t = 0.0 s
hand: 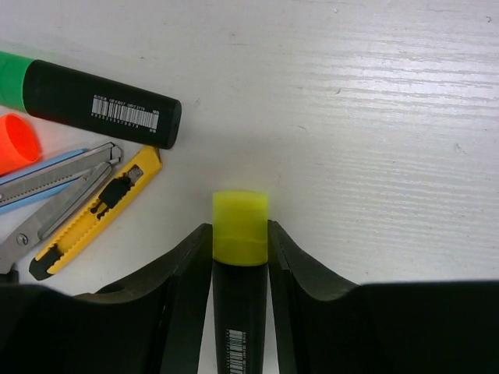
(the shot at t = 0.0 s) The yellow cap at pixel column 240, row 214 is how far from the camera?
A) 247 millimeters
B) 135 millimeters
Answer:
B)
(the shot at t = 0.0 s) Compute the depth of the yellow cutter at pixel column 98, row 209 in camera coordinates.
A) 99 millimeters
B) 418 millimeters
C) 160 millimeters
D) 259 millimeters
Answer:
C)
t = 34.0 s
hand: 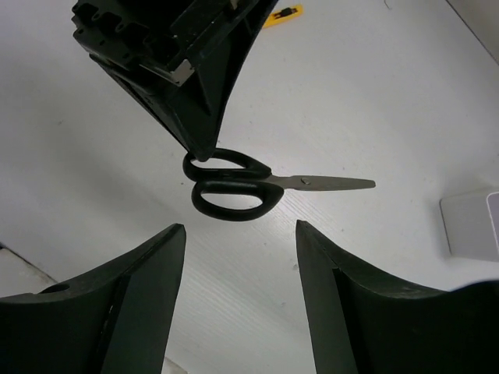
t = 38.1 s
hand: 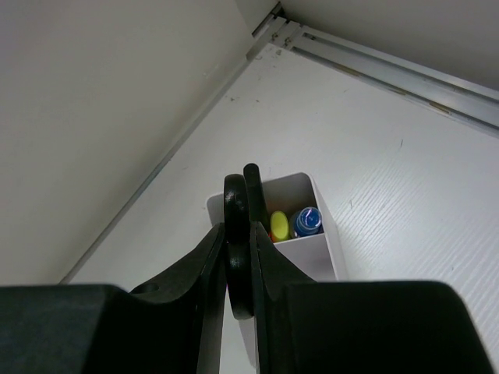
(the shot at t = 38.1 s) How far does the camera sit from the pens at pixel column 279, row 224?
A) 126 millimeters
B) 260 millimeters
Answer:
B)
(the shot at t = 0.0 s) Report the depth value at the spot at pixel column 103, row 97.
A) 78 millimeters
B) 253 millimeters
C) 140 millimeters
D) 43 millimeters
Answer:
C)
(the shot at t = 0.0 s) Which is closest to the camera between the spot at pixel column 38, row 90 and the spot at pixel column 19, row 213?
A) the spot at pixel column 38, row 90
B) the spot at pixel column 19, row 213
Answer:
A)
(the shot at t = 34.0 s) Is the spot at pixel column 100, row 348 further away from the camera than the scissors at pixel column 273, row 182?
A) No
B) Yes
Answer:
A)
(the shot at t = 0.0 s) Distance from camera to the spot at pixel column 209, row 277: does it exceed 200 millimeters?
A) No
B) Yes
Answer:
A)
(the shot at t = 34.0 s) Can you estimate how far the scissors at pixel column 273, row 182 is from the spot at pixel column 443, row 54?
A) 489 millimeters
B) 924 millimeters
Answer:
A)
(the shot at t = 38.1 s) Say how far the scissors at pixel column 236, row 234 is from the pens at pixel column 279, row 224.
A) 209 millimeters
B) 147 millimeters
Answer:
B)
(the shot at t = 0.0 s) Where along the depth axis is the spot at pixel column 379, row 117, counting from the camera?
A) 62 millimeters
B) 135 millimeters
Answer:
B)
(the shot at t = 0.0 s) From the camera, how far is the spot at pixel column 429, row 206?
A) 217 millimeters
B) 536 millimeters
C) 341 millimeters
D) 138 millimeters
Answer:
D)
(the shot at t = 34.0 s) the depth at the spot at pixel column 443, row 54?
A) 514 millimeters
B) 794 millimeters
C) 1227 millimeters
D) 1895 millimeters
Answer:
A)
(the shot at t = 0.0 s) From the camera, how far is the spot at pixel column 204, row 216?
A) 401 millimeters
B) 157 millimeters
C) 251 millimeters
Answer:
B)
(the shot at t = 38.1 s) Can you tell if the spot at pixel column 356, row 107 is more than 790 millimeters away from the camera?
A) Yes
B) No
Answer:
B)
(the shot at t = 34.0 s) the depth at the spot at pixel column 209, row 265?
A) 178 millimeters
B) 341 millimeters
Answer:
B)
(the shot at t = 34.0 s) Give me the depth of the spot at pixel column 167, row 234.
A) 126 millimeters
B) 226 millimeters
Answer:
A)
